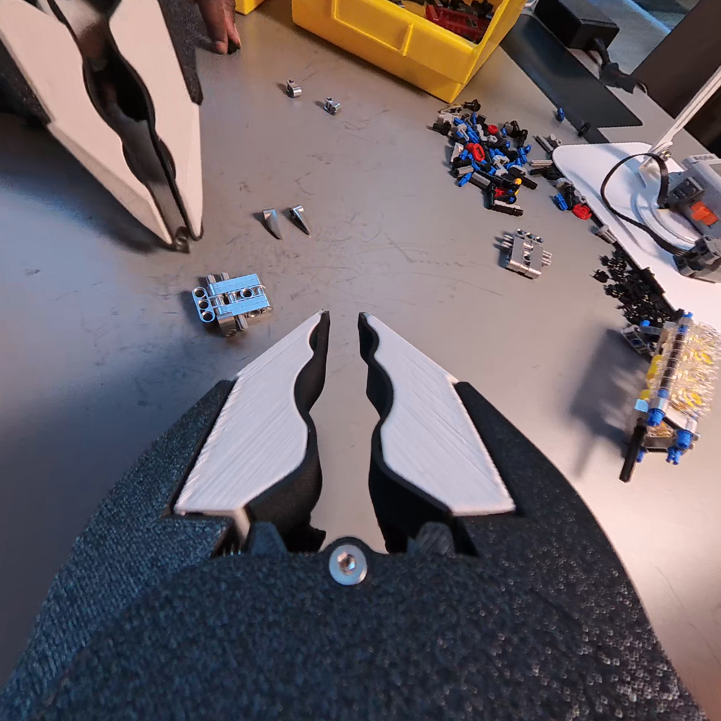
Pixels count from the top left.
Seen from the camera, the surface at (10,604) lies at a depth of 11.9 cm.
The camera sees the surface at (551,479) at a depth of 7.2 cm.
Seen from the camera, of the surface at (197,326) and the surface at (715,107) the further one is the surface at (715,107).
The z-distance from the camera to the surface at (189,117) is 16.1 cm.
In camera coordinates, the surface at (661,505) has a depth of 19.6 cm.
